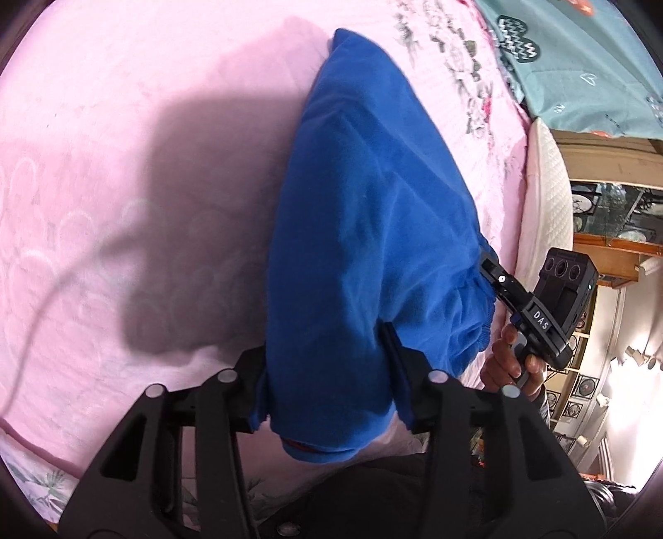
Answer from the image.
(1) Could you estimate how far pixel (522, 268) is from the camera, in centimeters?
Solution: 45.0 centimeters.
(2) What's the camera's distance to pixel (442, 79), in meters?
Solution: 0.194 meters.
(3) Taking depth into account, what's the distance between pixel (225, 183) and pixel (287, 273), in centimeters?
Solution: 4.5 centimeters.
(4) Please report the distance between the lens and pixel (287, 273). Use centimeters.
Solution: 9.0 centimeters.
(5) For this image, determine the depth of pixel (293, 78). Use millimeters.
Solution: 103 millimeters.
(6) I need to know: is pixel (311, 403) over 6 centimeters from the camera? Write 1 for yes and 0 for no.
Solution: 1
